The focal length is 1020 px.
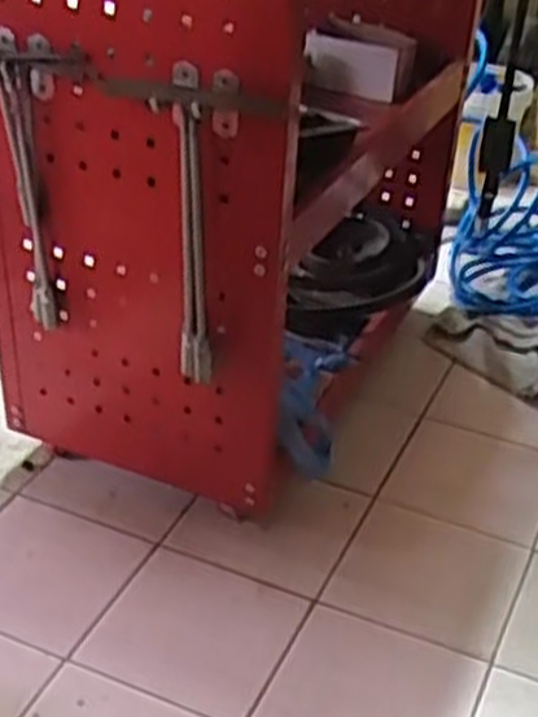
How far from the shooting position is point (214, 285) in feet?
3.35

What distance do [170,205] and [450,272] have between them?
0.95m

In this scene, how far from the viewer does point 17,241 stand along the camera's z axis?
1136mm

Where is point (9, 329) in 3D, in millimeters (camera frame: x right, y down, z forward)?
(-315, -34, 1231)

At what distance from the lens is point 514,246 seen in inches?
74.70

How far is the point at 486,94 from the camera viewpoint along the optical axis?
2.15m

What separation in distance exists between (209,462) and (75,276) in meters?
0.26

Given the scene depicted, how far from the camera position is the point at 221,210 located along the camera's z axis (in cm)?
98.3

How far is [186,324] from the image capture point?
1.06 m

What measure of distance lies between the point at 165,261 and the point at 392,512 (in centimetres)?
45.6

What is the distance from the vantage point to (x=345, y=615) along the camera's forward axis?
1142 mm

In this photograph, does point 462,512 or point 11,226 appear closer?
point 11,226

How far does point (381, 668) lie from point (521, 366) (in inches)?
26.65

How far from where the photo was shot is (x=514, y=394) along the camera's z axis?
1.56 meters

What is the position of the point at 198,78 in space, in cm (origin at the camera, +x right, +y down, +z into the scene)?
(-6.4, -25.0, 93.6)

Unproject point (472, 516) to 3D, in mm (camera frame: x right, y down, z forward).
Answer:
(260, 203, 1305)

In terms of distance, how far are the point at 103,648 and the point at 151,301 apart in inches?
14.95

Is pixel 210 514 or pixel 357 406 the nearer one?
pixel 210 514

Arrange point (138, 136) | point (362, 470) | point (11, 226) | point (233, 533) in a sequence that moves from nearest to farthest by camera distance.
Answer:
point (138, 136) < point (11, 226) < point (233, 533) < point (362, 470)

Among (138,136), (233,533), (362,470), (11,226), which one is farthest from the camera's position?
(362,470)

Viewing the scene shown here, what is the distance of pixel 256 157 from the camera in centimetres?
96.0

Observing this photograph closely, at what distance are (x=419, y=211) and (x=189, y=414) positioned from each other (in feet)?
2.32
